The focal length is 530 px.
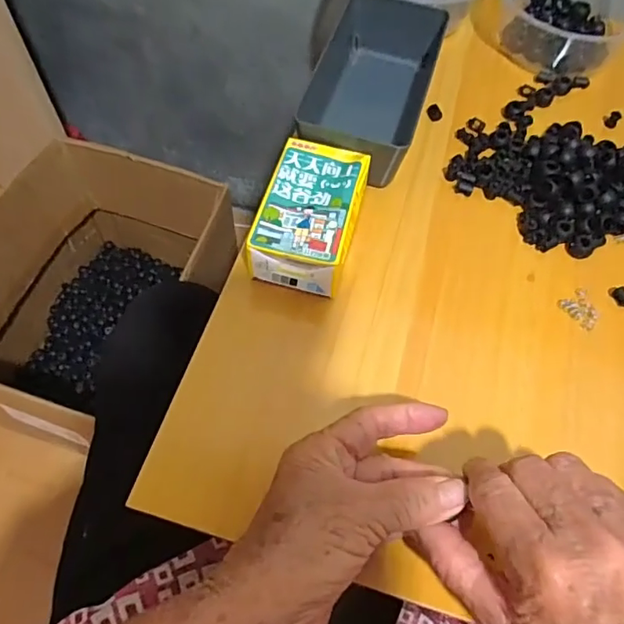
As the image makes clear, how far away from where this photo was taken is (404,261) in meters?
0.399

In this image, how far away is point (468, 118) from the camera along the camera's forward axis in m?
0.474

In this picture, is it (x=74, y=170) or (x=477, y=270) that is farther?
(x=74, y=170)

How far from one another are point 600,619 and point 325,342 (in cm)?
21.1

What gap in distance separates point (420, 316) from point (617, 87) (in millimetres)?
332

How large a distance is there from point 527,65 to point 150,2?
20.86 inches

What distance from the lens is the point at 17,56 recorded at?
72.6cm

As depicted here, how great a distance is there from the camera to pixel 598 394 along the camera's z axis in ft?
1.168

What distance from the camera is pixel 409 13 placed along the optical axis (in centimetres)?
48.5

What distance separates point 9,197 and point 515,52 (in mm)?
647

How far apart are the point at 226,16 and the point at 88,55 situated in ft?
0.939

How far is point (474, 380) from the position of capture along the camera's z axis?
13.92 inches

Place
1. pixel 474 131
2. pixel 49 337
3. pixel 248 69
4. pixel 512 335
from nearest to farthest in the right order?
pixel 512 335 < pixel 474 131 < pixel 248 69 < pixel 49 337

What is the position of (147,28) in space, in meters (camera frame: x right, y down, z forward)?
(-0.243, -0.419, 0.784)

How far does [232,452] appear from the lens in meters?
0.329

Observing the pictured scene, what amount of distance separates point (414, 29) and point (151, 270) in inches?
24.52

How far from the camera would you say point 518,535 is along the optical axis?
21.8cm

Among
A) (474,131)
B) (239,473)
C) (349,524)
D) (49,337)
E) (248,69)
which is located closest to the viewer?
(349,524)

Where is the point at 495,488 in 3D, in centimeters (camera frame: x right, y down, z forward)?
(8.3, 8.0, 23.9)

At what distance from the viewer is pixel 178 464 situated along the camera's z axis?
0.320 meters

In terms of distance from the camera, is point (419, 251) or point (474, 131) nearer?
point (419, 251)

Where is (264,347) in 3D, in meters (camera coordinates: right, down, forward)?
(-0.032, 0.024, 0.359)

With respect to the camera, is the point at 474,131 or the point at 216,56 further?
the point at 216,56
